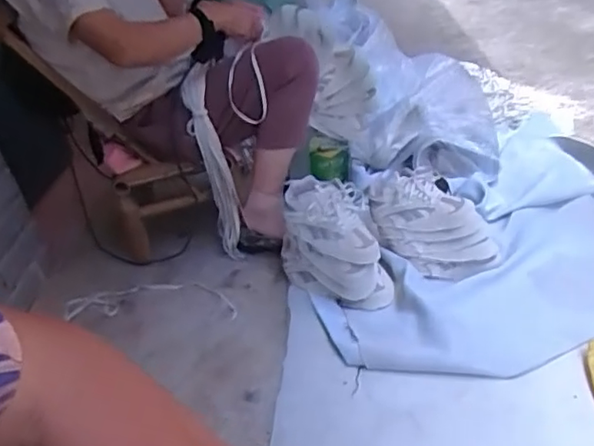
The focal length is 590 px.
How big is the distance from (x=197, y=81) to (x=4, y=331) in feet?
3.607

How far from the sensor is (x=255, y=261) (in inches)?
56.29

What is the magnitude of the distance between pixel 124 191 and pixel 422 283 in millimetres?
681

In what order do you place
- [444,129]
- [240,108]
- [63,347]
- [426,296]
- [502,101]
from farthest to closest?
[502,101] → [444,129] → [240,108] → [426,296] → [63,347]

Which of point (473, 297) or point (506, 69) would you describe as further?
point (506, 69)

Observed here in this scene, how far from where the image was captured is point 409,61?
1.917m

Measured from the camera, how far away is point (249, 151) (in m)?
1.896

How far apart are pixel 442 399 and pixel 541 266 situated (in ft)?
1.512

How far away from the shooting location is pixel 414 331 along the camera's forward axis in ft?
3.623

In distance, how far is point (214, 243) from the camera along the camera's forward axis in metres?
1.456

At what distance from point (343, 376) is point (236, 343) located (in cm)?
26.3

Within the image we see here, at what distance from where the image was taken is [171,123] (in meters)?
1.303

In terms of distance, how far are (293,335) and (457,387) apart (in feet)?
1.128

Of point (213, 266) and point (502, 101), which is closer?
point (213, 266)

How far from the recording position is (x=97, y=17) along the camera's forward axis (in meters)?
1.158

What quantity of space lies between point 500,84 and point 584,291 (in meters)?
1.344

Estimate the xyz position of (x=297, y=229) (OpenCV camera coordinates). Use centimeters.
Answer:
(0.2, 1.4, 121.6)

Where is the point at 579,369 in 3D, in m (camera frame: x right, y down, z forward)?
(0.496, 0.257, 0.989)

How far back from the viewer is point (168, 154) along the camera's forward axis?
1346 millimetres

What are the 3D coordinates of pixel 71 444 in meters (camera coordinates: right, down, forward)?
(-0.112, 0.111, 0.308)

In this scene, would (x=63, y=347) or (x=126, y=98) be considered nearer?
(x=63, y=347)

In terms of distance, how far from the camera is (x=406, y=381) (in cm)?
102.3

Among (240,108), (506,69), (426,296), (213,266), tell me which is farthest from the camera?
(506,69)
